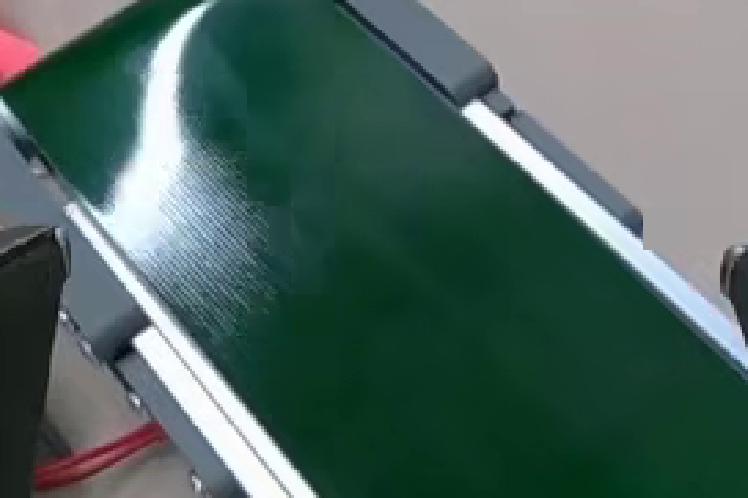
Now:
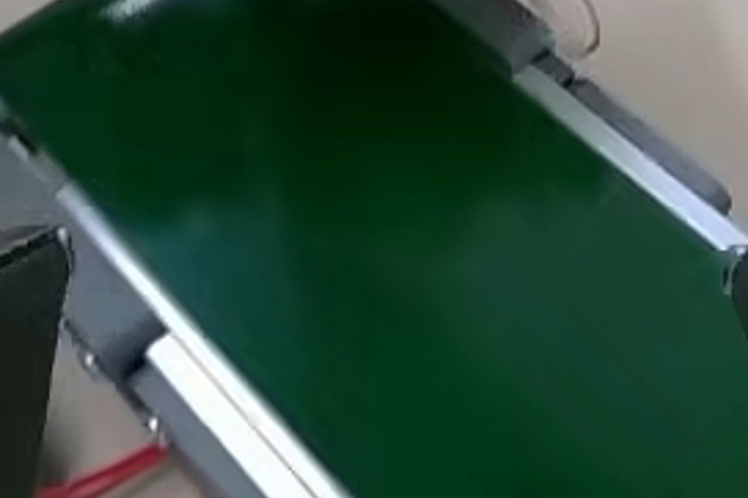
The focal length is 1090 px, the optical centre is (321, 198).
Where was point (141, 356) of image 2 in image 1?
[128, 344]
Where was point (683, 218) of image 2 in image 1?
[604, 238]
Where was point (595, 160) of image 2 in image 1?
[531, 186]
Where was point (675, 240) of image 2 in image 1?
[601, 259]
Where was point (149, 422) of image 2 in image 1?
[136, 404]
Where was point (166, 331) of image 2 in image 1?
[150, 324]
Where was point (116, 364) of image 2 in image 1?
[107, 351]
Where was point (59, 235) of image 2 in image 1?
on the gripper
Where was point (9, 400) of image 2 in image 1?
on the gripper
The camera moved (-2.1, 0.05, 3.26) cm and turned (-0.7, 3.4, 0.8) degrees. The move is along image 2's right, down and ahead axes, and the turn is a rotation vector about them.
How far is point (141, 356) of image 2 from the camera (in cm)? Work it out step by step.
In image 1: (128, 344)
Lens distortion: small
With the camera's turn undone = (128, 344) rotated by (0.7, -3.4, -0.8) degrees = (63, 335)
Parallax in x = 63 - 141 = -78 px
Pixels from centre = 63 - 321 = -258 px
Depth = (focal length * move right - pixels from centre * move ahead) / parallax = (1090 * (-2.1) - (-258) * 3.26) / (-78) = (-2289 - (-841.08)) / (-78) = -1447.92 / (-78) = 18.6 cm
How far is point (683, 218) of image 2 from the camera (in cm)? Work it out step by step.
In image 1: (604, 238)
Lens distortion: small
With the camera's turn undone = (604, 238) rotated by (0.7, -3.4, -0.8) degrees = (536, 221)
Parallax in x = 536 - 683 = -147 px
Pixels from centre = 536 - 321 = 215 px
Depth = (focal length * move right - pixels from centre * move ahead) / parallax = (1090 * (-2.1) - 215 * 3.26) / (-147) = (-2289 - 700.9) / (-147) = -2989.9 / (-147) = 20.3 cm
